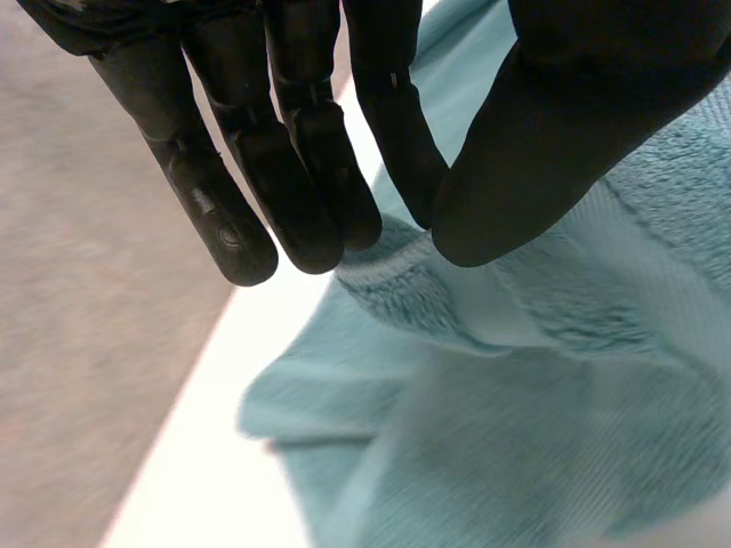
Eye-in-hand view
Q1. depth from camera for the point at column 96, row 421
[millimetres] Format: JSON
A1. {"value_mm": 523}

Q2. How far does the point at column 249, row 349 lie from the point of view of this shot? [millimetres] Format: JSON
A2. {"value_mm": 487}

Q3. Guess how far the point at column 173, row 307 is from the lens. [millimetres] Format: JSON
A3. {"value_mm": 585}

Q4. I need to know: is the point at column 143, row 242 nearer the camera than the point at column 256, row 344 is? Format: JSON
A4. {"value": false}

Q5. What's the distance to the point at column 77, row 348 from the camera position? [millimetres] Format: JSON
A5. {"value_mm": 518}

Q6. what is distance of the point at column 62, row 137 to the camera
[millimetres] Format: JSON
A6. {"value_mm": 530}

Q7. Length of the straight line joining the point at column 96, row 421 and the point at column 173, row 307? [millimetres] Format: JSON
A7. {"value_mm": 158}

